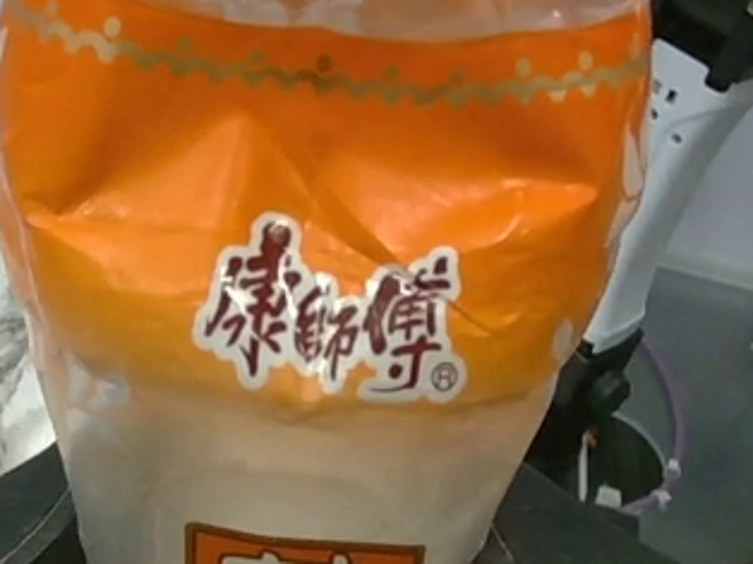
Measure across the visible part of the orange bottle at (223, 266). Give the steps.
True size ~ 4.8 cm
Endpoints: (10, 266), (607, 266)
Apparent size = 607 - 10 = 597 px
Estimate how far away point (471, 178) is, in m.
0.07
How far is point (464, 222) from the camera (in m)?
0.07
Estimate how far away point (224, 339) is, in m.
0.07
